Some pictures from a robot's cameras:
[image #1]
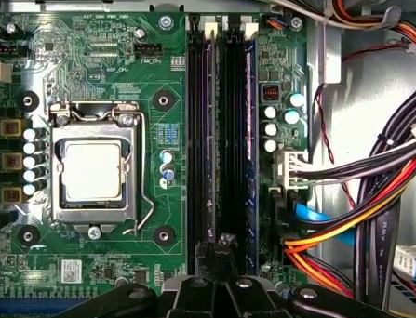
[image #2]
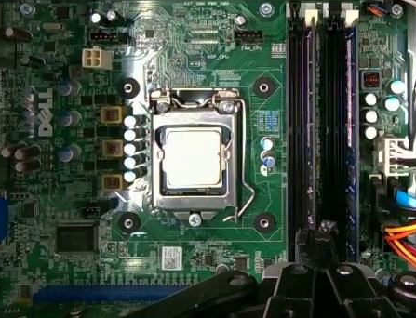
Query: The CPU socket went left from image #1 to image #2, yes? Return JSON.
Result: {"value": "no"}
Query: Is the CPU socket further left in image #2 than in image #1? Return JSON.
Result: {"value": "no"}
